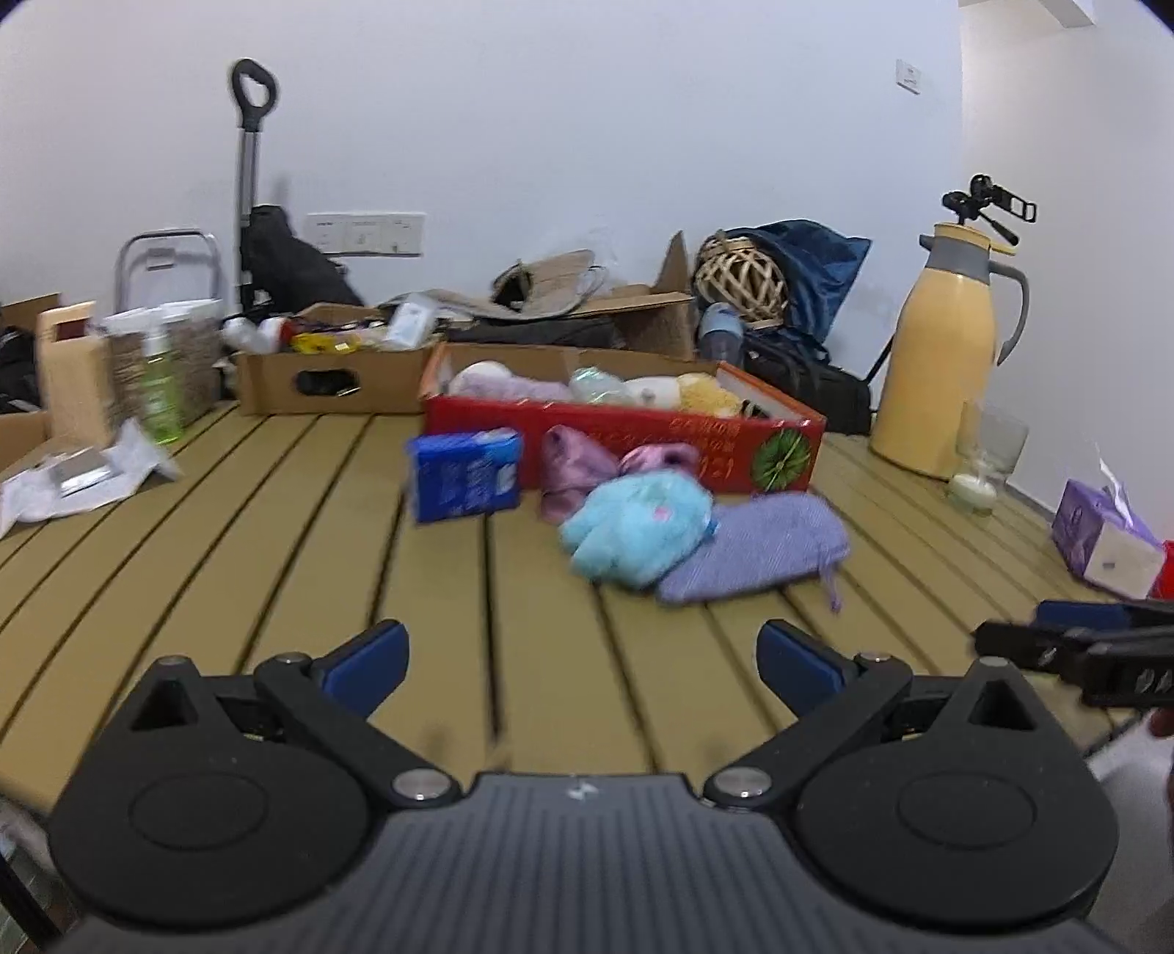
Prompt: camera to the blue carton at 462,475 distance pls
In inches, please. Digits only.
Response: 13.5

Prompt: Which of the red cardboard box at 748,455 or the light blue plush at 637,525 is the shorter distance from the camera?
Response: light blue plush

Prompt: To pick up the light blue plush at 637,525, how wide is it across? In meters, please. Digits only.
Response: 0.089

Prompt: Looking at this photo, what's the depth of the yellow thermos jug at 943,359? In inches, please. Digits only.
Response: 20.5

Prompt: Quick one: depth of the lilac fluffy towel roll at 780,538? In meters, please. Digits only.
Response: 0.326

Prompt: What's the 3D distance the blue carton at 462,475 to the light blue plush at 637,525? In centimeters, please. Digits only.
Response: 12.0

